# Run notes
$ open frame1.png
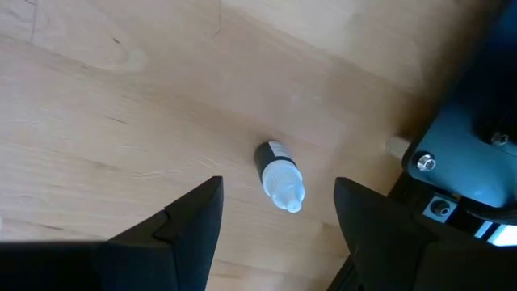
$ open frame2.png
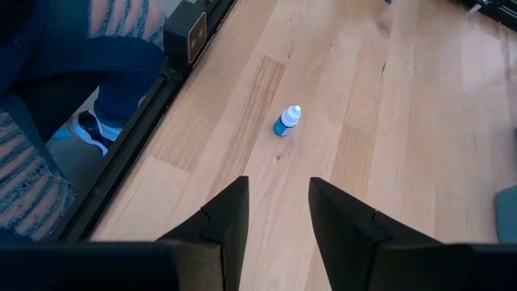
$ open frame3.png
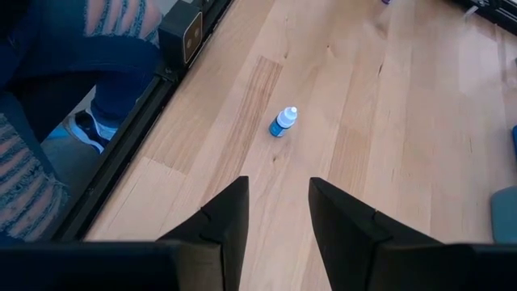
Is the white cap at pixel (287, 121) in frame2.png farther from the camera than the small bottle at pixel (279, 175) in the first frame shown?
Yes
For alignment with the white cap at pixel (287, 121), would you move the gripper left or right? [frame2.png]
Right
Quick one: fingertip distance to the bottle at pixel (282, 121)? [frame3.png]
About 166 millimetres
